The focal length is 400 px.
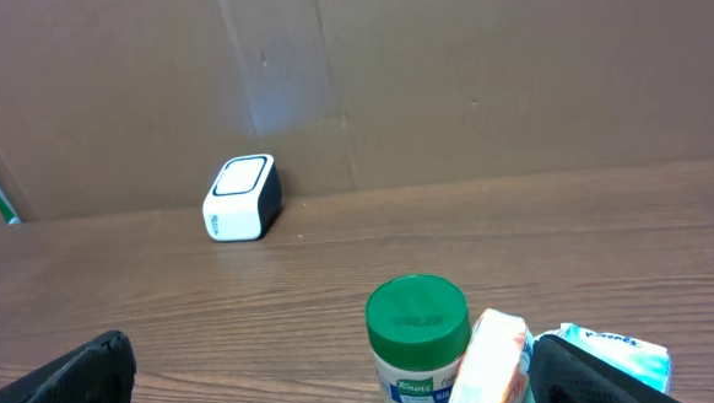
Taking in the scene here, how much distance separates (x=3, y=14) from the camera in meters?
0.661

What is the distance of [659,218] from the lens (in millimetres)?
429

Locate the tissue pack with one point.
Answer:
[609, 355]

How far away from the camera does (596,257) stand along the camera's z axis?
39.1 cm

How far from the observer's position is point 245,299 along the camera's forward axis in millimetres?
438

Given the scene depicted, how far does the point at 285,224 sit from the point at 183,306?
0.193 meters

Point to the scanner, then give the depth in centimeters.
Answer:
(243, 197), 55.5 centimeters

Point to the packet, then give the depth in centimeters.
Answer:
(488, 375), 22.5 centimeters

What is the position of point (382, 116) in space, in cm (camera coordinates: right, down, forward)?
(3.7, -12.7, 60.0)

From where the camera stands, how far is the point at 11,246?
74.2 cm

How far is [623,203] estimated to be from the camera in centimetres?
46.6

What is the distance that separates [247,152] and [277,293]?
32.3 centimetres

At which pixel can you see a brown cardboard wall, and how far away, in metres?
(468, 74), 0.546 metres

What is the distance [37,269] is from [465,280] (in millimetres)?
664

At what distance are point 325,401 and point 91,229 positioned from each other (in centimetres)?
66.3

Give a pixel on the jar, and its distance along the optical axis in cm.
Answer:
(417,349), 23.0 cm

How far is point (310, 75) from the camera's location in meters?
0.595

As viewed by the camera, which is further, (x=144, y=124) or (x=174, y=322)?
(x=144, y=124)

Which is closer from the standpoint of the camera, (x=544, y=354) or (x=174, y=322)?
(x=544, y=354)

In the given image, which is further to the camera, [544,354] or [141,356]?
[141,356]

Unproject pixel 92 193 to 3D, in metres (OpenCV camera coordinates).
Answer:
(-0.558, -0.017, 0.813)

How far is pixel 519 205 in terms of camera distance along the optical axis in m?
0.510
